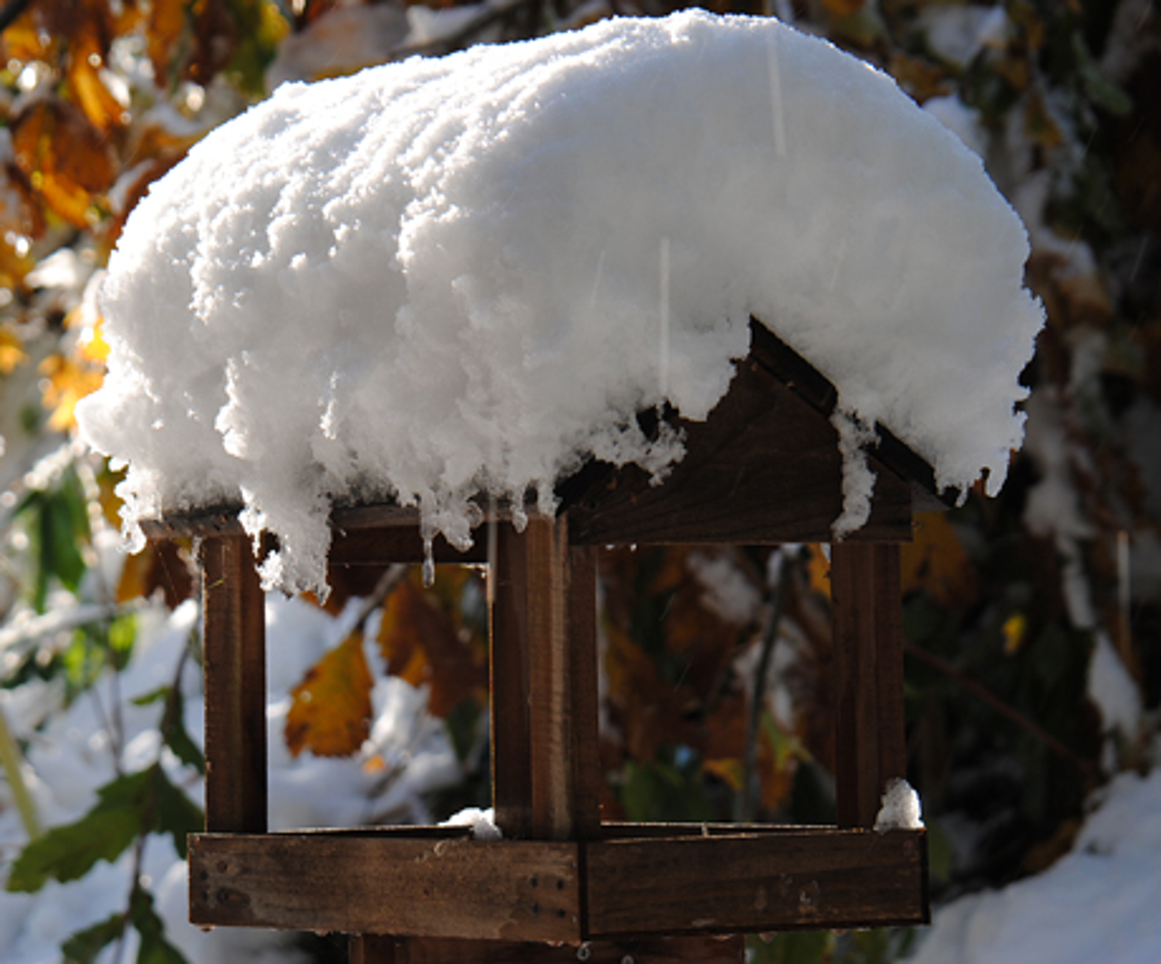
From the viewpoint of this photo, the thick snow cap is 88.9 centimeters away.
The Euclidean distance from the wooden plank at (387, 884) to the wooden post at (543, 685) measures 13.6 centimeters.
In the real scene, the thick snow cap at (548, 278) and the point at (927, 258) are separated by 19.5 centimeters, point to point.
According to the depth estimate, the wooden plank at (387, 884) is 98.9 centimeters from the camera.
